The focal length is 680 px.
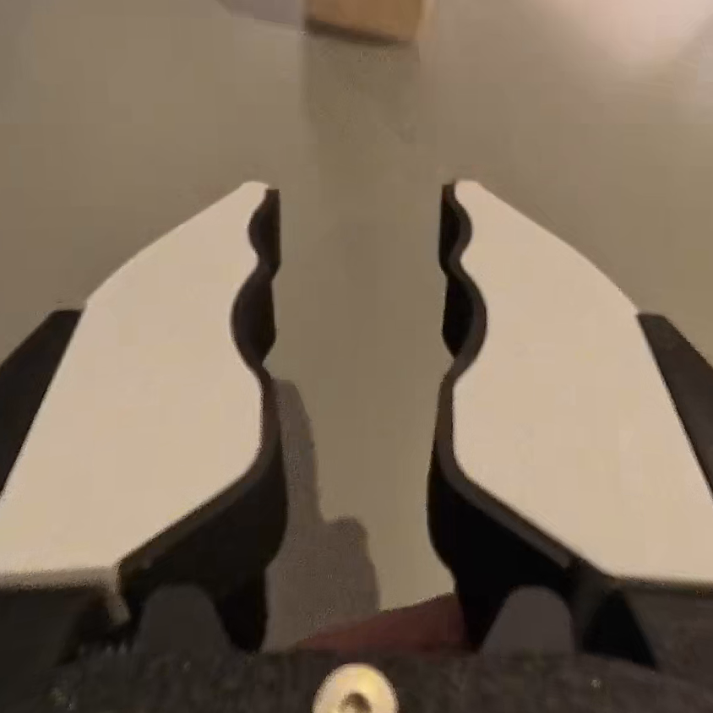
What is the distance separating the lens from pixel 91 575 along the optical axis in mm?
66

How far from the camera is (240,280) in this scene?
0.098m

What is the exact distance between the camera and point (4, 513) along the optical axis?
7.1 cm

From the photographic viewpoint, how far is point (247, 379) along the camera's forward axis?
0.276 ft

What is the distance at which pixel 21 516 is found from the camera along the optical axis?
0.231ft

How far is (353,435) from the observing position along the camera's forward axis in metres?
0.204

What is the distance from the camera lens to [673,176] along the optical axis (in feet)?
0.840

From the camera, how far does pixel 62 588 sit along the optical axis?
6.6cm
